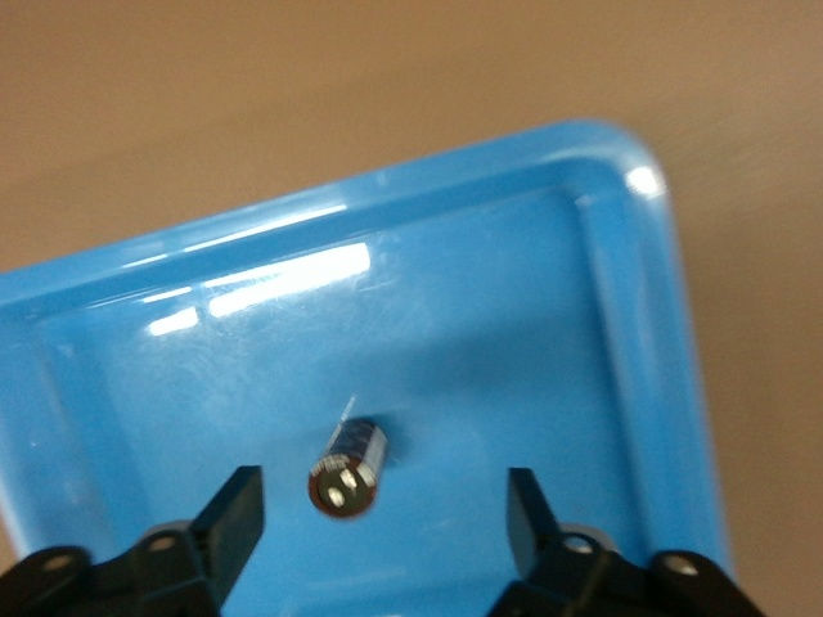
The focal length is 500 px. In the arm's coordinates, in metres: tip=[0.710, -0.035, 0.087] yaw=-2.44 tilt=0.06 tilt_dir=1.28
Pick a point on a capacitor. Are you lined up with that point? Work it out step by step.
Capacitor: at (347, 465)
Where the gripper would land: (403, 416)
Error right in the picture: about -0.020 m
Error up in the picture: about -0.005 m
Picture right, in the arm's axes = (cos(yaw), sin(yaw)) = (cos(-2.44), sin(-2.44)) = (-0.764, -0.645)
Picture up, in the arm's axes = (-sin(yaw), cos(yaw)) = (0.645, -0.764)
Move = error right * picture right + error up * picture up = -0.020 * (-0.764, -0.645) + (-0.005) * (0.645, -0.764) = (0.012, 0.017) m
New position = tip + move = (0.710, -0.035) + (0.012, 0.017) = (0.722, -0.018) m
Distance to move = sqrt(0.012^2 + 0.017^2) = 0.021 m
Lined up (within 0.02 m)? 0.021 >= 0.02, so no
